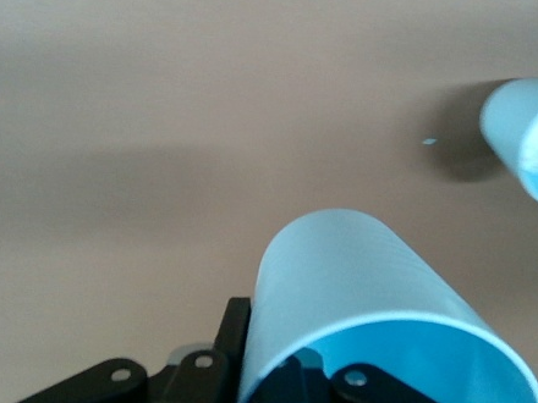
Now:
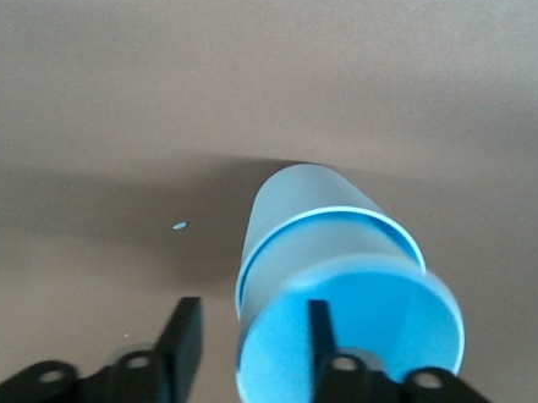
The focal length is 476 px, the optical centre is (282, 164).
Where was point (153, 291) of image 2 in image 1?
[414, 193]
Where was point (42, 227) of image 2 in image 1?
[337, 157]
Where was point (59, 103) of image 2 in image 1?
[347, 66]
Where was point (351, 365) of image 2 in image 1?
on the gripper
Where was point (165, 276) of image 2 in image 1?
[423, 180]
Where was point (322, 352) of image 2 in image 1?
on the gripper
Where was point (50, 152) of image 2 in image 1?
[342, 102]
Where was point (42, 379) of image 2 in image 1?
on the gripper
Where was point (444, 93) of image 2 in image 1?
out of view
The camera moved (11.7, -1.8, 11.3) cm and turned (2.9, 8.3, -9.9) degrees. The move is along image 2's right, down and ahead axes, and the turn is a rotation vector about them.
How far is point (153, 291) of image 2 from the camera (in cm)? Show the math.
Same point in image 1: (414, 193)
Lens distortion: small
With the camera's turn undone = (414, 193) rotated by (-2.9, -8.3, 9.9) degrees = (334, 232)
Shift in x = 334 - 153 = 181 px
Pixels from centre = 334 - 282 = 52 px
Depth = (focal length * move right - pixels from centre * move ahead) / shift = (476 * 11.7 - 52 * 11.3) / 181 = (5569.2 - 587.6) / 181 = 4981.6 / 181 = 27.5 cm
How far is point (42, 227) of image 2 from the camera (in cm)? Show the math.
Same point in image 1: (337, 157)
Lens distortion: small
With the camera's turn undone = (337, 157) rotated by (-2.9, -8.3, 9.9) degrees = (266, 185)
Shift in x = 266 - 42 = 224 px
Pixels from centre = 266 - 282 = -16 px
Depth = (focal length * move right - pixels from centre * move ahead) / shift = (476 * 11.7 - (-16) * 11.3) / 224 = (5569.2 - (-180.8)) / 224 = 5750 / 224 = 25.7 cm
